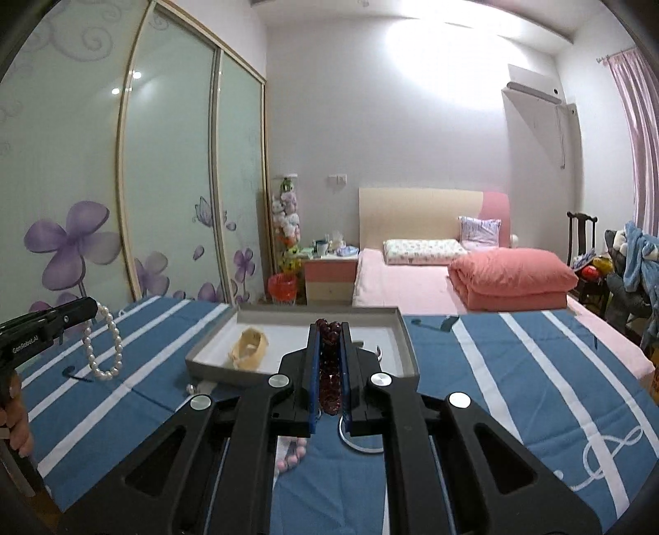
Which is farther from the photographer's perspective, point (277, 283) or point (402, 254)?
point (277, 283)

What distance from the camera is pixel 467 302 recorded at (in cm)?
114.8

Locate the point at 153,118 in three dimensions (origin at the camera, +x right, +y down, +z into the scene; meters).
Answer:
(-0.892, -0.749, 0.885)

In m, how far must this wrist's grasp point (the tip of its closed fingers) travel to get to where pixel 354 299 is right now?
1.247

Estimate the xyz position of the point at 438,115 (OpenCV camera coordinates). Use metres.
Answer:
(1.000, -1.400, 1.897)

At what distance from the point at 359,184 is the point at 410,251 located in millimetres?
792

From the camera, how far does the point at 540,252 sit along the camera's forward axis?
107.0 centimetres

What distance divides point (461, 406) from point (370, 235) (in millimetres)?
2211

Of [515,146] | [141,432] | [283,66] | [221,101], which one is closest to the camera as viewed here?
[141,432]

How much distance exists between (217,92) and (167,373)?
70.32 inches

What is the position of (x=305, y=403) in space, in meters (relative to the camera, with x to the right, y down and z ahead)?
(-0.008, 0.044, 0.073)

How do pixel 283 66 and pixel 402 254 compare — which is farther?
pixel 283 66

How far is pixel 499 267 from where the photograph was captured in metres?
1.046

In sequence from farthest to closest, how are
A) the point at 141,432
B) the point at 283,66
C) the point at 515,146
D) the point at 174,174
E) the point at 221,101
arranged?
the point at 283,66, the point at 515,146, the point at 221,101, the point at 174,174, the point at 141,432

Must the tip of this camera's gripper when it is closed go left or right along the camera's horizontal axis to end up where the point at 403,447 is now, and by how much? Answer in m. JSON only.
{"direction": "right", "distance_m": 0.017}

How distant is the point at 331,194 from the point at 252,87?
1.296 metres

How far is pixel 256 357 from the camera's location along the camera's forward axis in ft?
1.104

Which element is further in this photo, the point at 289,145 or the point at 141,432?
the point at 289,145

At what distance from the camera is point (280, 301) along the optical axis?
2.105 metres

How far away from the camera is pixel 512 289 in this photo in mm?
978

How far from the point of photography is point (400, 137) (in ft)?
6.628

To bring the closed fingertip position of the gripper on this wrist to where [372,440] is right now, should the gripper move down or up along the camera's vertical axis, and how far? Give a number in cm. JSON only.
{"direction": "down", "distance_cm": 14.7}

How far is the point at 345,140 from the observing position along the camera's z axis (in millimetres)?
2112

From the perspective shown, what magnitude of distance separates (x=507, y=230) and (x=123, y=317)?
2.685 m

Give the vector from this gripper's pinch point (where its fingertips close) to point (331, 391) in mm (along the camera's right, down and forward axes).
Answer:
(0, 24, -15)

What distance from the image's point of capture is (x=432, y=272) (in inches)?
64.38

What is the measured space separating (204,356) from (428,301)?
1.140 meters
